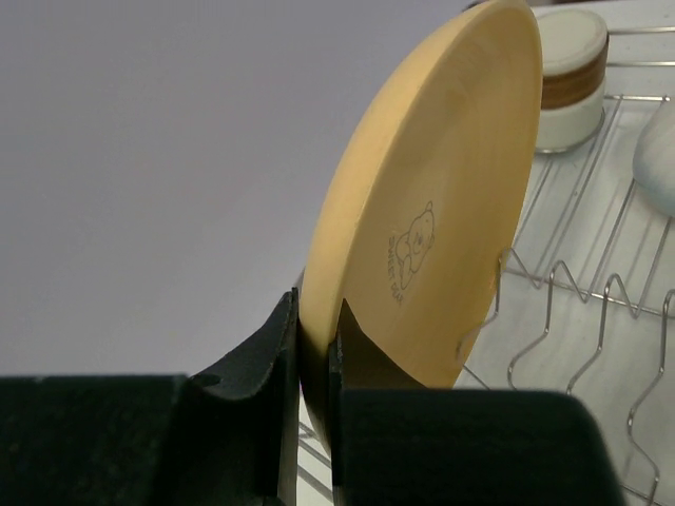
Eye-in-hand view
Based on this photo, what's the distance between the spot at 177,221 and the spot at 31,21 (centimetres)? 13.8 cm
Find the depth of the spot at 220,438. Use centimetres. 4.9 cm
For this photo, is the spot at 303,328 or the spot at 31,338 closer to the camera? The spot at 303,328
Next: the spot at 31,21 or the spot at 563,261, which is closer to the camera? The spot at 31,21
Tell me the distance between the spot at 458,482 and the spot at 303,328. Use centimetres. 8.3 cm
